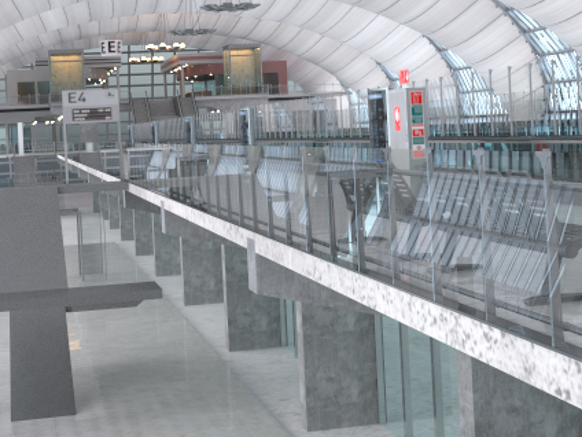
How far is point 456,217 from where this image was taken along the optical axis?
7.84 m

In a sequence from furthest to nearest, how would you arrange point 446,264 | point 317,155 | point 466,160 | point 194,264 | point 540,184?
point 194,264, point 317,155, point 446,264, point 466,160, point 540,184

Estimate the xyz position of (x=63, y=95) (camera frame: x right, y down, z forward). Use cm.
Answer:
(-633, -343, 3403)

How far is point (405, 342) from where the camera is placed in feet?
78.7

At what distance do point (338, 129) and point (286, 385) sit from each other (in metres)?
8.45

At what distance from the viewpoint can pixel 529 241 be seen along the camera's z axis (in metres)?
6.71

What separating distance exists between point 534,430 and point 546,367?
974cm

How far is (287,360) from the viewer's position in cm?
3366

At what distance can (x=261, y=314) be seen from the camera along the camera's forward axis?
35635mm

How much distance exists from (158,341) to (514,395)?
22512 mm

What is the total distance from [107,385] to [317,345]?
770cm

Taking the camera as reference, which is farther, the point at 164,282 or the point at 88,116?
the point at 164,282

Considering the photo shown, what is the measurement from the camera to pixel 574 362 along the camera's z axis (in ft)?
20.7

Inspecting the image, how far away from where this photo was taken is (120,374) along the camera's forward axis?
3257cm

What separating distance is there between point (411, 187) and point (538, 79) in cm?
1331

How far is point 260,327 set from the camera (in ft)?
117

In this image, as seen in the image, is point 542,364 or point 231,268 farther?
point 231,268

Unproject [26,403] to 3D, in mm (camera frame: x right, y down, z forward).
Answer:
(-6034, 4194, 28570)

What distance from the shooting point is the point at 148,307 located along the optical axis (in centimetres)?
4478

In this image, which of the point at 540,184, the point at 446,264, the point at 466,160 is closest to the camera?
the point at 540,184

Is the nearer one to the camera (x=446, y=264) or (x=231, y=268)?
(x=446, y=264)

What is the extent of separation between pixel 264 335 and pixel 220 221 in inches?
721

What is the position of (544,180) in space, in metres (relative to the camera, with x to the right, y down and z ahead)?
(1.35, -0.20, 6.45)
